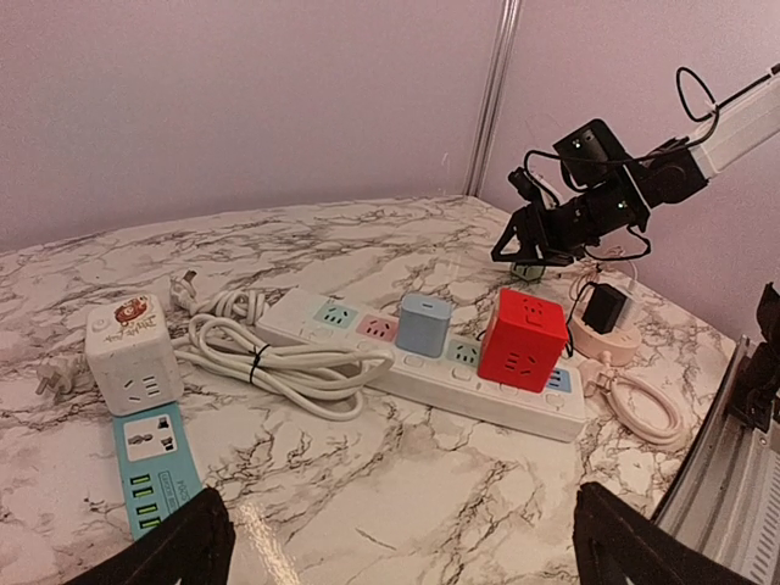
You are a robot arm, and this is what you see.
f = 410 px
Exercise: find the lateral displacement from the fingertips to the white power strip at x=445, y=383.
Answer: Right by 3.7cm
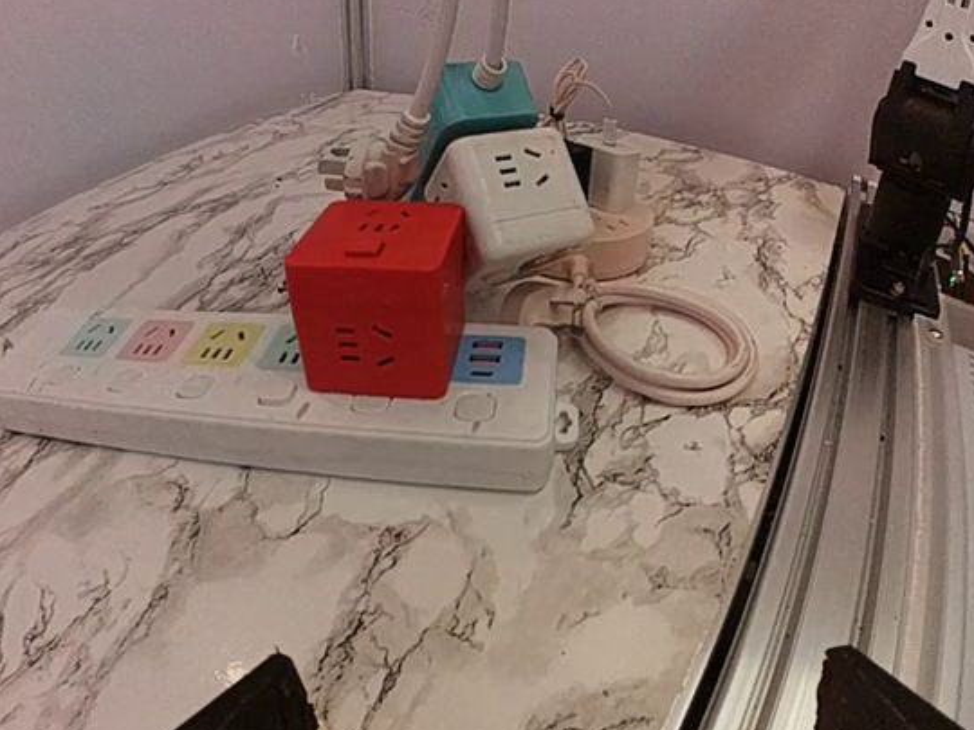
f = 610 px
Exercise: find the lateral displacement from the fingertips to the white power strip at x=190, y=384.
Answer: Left by 16.1cm
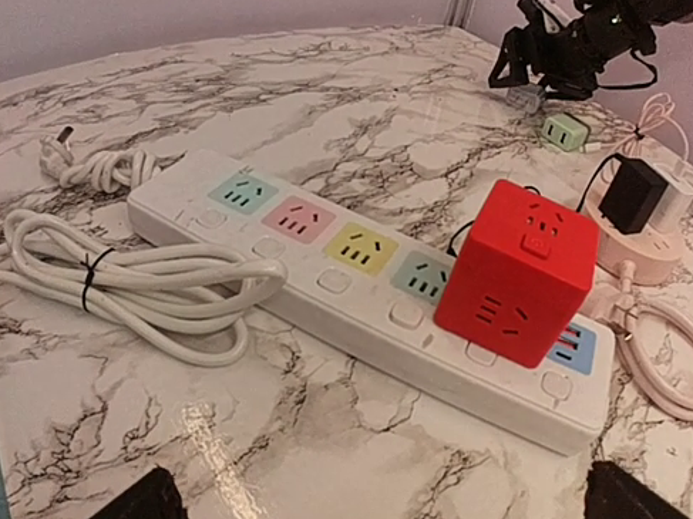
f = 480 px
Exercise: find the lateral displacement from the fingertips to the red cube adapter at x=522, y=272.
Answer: Right by 5.9cm
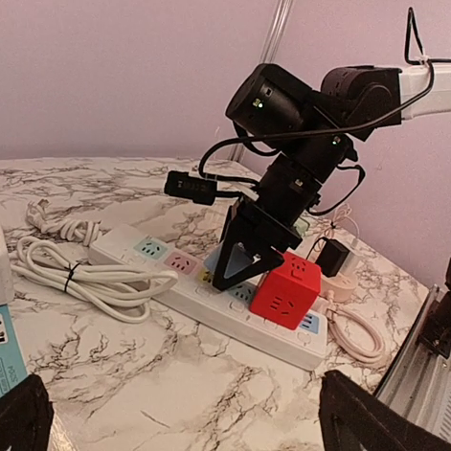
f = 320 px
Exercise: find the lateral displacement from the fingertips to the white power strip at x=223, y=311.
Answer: Right by 4.4cm
